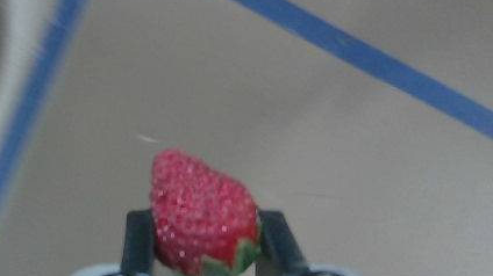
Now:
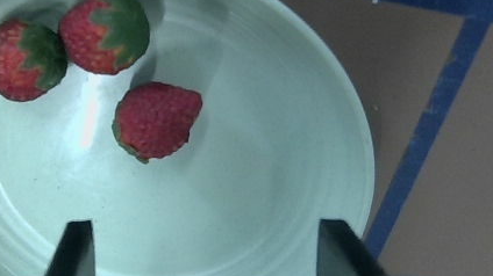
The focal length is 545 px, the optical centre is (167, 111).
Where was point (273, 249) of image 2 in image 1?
out of view
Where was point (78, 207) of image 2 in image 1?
out of view
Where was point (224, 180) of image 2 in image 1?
out of view
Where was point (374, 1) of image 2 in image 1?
out of view
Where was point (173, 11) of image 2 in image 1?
out of view
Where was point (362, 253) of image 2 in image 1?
on the gripper
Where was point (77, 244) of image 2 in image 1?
on the gripper
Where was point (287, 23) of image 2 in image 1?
out of view
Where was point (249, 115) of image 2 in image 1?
out of view
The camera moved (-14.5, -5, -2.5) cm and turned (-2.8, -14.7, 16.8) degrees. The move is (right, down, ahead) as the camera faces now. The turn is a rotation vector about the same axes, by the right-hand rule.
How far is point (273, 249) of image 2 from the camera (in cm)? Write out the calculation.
Match in image 1: out of view, so can't triangulate
Estimated depth ≈ 24.9 cm
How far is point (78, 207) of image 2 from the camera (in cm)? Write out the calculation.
Match in image 1: out of view, so can't triangulate
Estimated depth ≈ 25.5 cm
